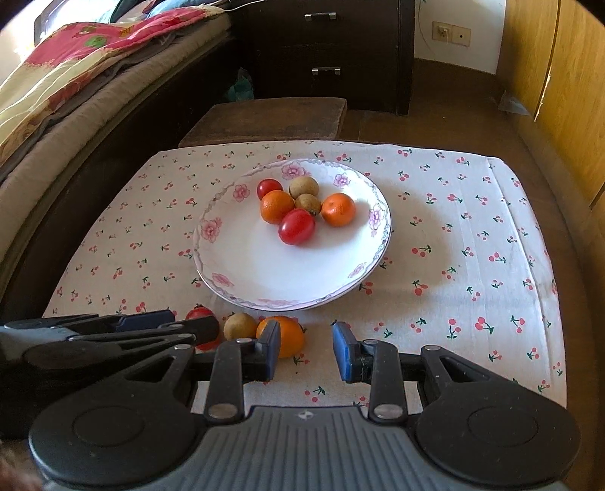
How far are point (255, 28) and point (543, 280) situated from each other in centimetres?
96.4

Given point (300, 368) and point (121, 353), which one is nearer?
point (121, 353)

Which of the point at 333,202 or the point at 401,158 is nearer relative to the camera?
the point at 333,202

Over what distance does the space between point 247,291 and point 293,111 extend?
0.353 meters

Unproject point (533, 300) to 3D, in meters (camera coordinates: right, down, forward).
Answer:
(0.215, 0.036, 0.199)

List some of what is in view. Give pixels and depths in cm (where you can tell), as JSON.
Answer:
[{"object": "white flowered plate", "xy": [265, 272], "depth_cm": 25.7}, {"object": "cloth", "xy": [454, 264], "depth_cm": 23.9}, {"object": "brown stool", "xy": [265, 121], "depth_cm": 43.2}, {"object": "red tomato", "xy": [198, 311]}, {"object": "tangerine", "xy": [291, 334], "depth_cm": 20.0}, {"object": "bed", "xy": [76, 83]}]

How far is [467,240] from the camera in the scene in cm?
25.2

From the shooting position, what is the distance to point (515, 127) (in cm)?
78.8

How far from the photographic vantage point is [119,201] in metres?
0.362

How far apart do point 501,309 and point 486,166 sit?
0.212 meters

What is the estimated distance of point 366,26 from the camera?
0.600m

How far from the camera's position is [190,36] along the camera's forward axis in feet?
1.629

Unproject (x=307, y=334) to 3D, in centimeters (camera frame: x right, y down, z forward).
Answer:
(0.2, 5.9, 22.4)

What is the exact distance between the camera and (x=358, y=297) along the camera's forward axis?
0.773 ft

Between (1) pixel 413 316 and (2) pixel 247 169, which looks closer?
(1) pixel 413 316

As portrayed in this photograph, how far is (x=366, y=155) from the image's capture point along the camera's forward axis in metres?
0.343

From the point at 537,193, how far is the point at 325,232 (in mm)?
784

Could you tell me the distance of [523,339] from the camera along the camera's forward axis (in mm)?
185
